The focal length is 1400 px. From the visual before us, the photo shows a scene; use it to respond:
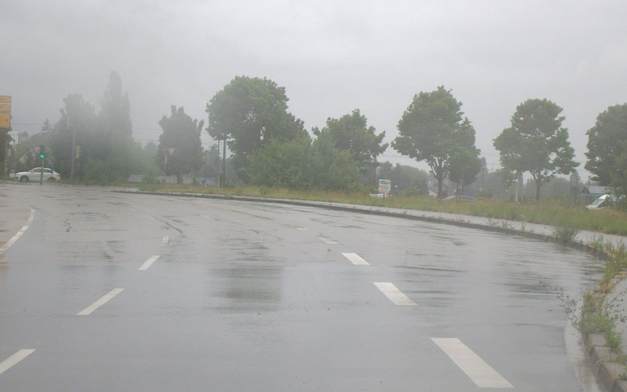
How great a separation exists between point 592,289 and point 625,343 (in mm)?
4048

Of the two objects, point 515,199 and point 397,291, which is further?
point 515,199

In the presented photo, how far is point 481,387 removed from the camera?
9.85 metres

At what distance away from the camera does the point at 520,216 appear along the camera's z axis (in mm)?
46034

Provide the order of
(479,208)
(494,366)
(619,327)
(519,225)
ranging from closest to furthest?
(494,366), (619,327), (519,225), (479,208)

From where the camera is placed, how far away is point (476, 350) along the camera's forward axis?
11.9m

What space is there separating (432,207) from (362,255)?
31191 millimetres

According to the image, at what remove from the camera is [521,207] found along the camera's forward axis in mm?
45899

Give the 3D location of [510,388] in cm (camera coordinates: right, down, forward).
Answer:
(140, 136, 993)

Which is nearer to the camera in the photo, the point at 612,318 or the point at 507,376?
the point at 507,376

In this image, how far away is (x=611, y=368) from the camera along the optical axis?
33.9ft

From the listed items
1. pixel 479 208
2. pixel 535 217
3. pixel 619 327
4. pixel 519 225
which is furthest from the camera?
pixel 479 208

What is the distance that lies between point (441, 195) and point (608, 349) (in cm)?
4721

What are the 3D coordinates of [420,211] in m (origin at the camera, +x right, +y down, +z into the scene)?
(3.81, 0.56, 49.84)

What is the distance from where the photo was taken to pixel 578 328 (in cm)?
1236

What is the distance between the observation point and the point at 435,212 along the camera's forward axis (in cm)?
4855

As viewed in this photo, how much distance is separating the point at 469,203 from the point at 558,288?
41.8 metres

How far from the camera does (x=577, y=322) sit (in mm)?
12423

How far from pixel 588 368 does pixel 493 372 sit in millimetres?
1935

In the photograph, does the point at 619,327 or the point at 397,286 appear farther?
the point at 397,286

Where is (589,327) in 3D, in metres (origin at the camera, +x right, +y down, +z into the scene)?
(2.43, 1.15, 12.32)

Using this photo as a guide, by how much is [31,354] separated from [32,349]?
0.06 m

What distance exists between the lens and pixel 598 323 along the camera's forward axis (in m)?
12.2
